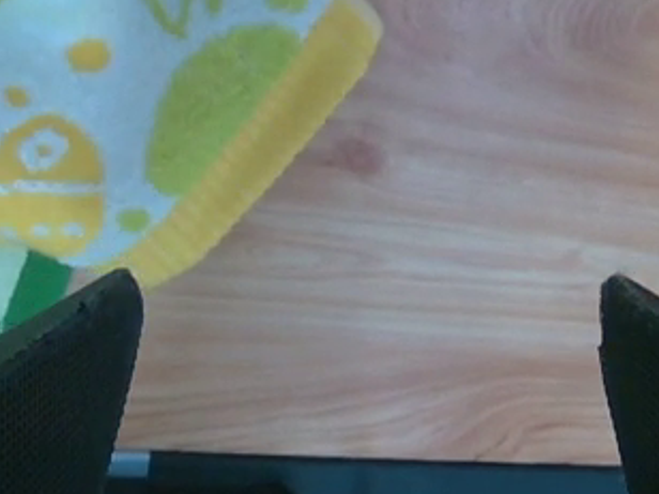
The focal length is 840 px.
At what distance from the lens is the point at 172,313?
0.877ft

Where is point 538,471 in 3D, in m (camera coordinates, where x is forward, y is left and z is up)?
(0.318, -0.079, -0.084)

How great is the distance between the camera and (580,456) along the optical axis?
320mm

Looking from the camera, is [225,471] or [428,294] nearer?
[428,294]

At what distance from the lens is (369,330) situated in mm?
279

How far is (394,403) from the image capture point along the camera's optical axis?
296 millimetres

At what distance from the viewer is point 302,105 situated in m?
0.220

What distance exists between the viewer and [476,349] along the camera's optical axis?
0.289 meters

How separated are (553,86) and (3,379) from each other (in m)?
0.191

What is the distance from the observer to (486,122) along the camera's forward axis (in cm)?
24.7

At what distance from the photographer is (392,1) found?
0.226 meters

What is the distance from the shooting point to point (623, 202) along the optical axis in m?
0.266

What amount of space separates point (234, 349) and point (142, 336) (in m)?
0.029

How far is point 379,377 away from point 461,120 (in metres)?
0.095

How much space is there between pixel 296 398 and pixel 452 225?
0.265 feet

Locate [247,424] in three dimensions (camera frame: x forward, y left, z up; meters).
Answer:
(0.292, 0.028, -0.060)

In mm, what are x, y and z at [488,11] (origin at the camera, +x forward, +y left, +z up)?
(231, -45, 67)

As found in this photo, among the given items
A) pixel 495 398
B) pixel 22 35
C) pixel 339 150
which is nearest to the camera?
pixel 22 35

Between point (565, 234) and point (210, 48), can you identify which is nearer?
point (210, 48)

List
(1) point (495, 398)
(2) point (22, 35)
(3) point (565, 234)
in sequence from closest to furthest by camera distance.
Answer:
(2) point (22, 35) < (3) point (565, 234) < (1) point (495, 398)

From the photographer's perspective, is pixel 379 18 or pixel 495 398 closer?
pixel 379 18

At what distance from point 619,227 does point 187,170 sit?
14.5 centimetres

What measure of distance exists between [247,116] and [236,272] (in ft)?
0.207
